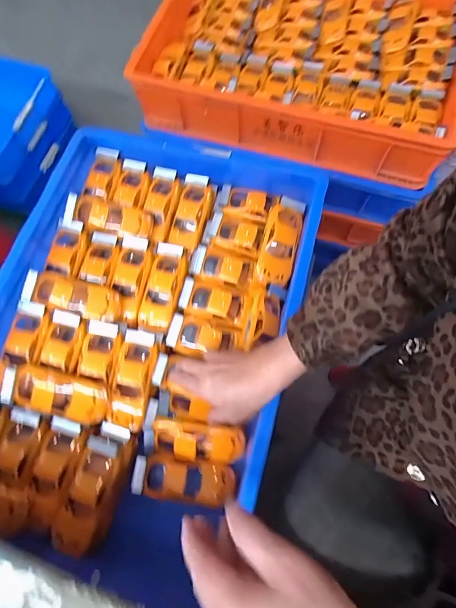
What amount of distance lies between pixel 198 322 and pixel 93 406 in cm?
17.7

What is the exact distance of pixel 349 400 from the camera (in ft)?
1.412

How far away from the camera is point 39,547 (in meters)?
0.409

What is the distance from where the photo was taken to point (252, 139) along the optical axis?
720 millimetres

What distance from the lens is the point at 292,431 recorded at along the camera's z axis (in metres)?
0.949

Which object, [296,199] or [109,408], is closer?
[109,408]

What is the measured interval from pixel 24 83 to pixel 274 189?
2.961ft

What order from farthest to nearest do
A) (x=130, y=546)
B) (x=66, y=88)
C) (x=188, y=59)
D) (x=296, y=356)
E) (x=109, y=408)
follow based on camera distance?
(x=66, y=88) → (x=188, y=59) → (x=109, y=408) → (x=130, y=546) → (x=296, y=356)

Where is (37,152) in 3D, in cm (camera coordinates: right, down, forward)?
(-57.9, -46.3, 109.1)

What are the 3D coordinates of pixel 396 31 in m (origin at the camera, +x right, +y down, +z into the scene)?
(0.333, -0.539, 0.708)

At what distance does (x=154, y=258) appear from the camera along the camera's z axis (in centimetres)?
56.4

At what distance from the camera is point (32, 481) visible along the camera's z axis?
0.460 meters

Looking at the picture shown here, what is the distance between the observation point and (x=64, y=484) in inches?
18.33

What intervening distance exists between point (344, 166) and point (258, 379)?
506 millimetres

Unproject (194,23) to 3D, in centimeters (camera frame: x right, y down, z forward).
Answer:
(-7.0, -58.2, 74.5)

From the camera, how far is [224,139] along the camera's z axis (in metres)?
0.745

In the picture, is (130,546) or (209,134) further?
(209,134)

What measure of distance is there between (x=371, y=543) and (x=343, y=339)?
221mm

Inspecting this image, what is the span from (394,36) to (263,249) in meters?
0.556

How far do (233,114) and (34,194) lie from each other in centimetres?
74.9

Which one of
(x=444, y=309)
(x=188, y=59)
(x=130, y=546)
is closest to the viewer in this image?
(x=444, y=309)

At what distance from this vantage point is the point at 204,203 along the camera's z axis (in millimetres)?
564

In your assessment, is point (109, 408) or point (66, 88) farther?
point (66, 88)
